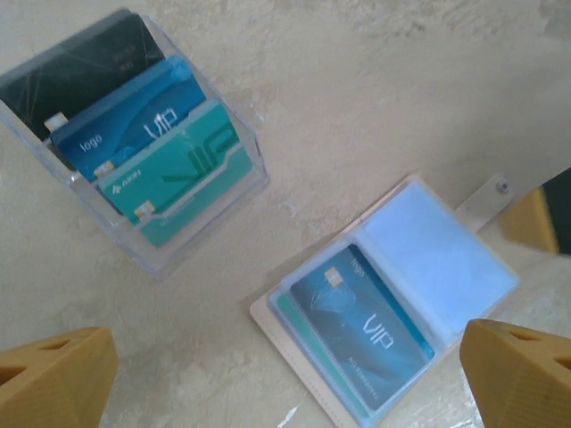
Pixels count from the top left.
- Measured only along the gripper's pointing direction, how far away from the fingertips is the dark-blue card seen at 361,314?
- The dark-blue card seen at 361,314 is 99 mm ahead.
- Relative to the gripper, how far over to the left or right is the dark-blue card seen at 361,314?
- For the dark-blue card seen at 361,314: 49 mm right.
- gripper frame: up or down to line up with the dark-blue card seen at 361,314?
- In the gripper frame, pointing straight at the dark-blue card seen at 361,314 requires the gripper to move down.
